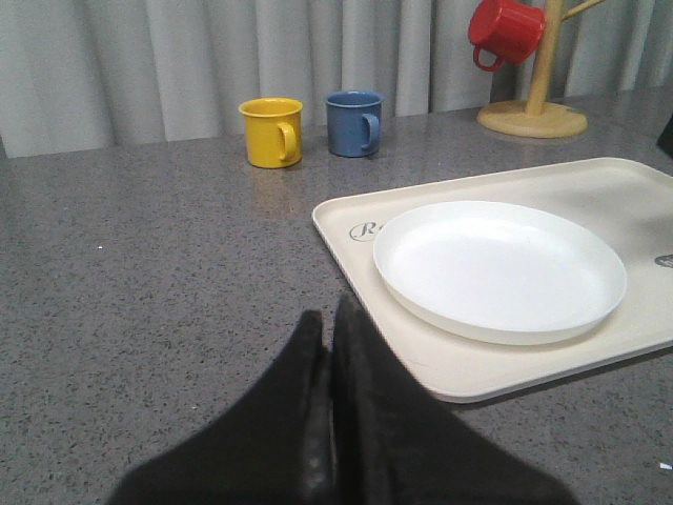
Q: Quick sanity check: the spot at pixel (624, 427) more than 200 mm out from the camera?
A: yes
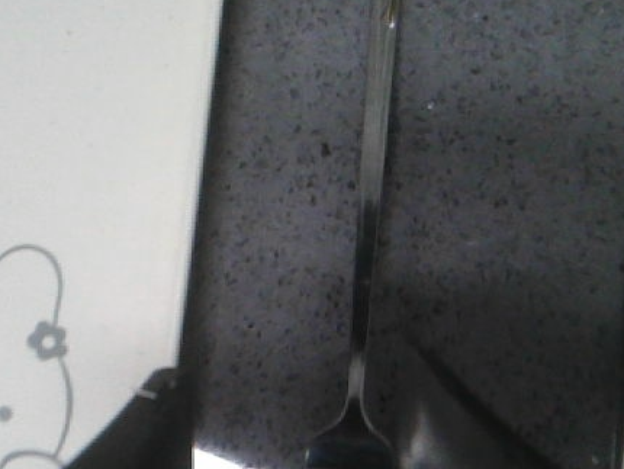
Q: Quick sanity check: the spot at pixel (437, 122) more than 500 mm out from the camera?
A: no
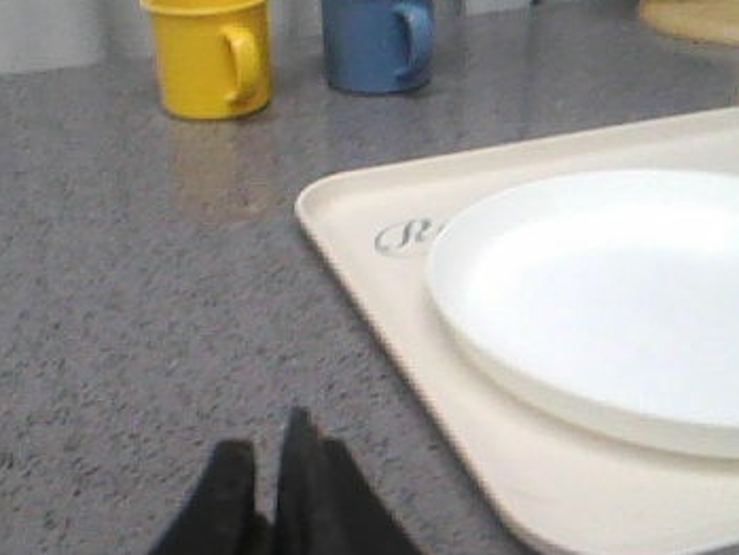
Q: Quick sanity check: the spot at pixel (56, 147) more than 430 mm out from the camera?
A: yes
